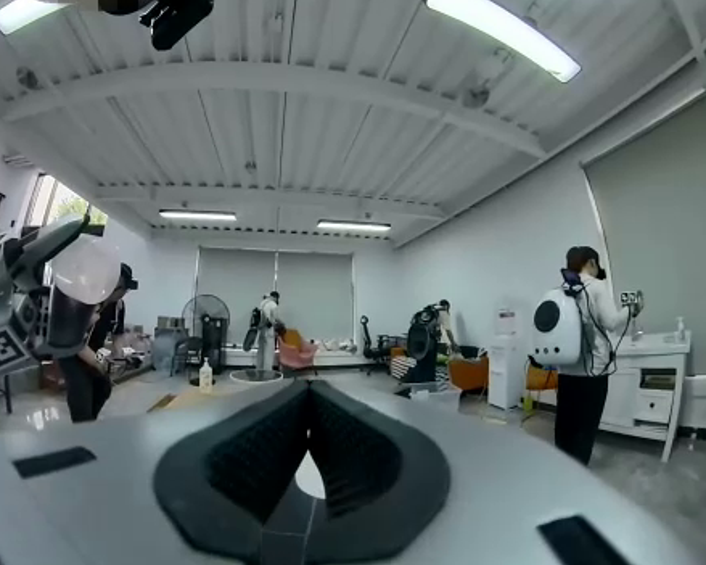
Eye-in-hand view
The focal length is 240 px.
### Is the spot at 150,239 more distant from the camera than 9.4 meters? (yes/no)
no

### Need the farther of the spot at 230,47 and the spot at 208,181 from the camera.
Between the spot at 230,47 and the spot at 208,181, the greater distance from the camera belongs to the spot at 208,181.

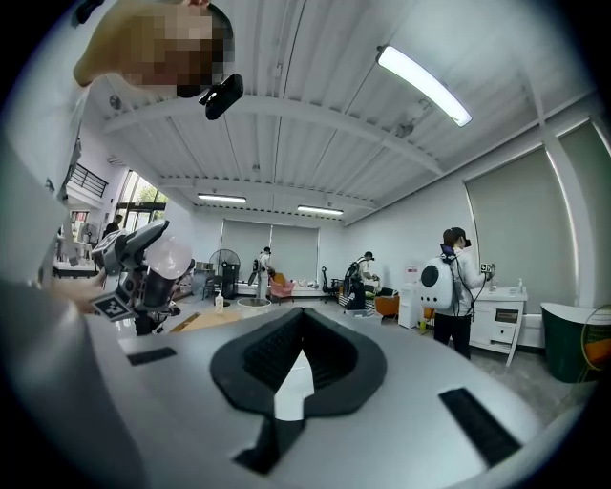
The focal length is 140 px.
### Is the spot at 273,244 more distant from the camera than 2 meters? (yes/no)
yes

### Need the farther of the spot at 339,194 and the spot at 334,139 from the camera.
Between the spot at 339,194 and the spot at 334,139, the greater distance from the camera belongs to the spot at 339,194.

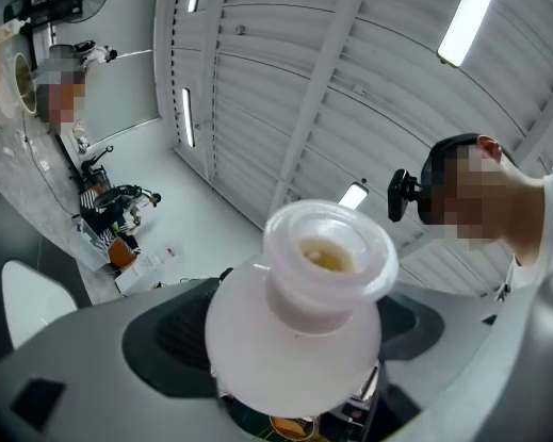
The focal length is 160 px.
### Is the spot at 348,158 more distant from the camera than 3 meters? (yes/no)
no

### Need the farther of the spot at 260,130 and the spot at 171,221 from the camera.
Between the spot at 260,130 and the spot at 171,221, the greater distance from the camera belongs to the spot at 171,221.

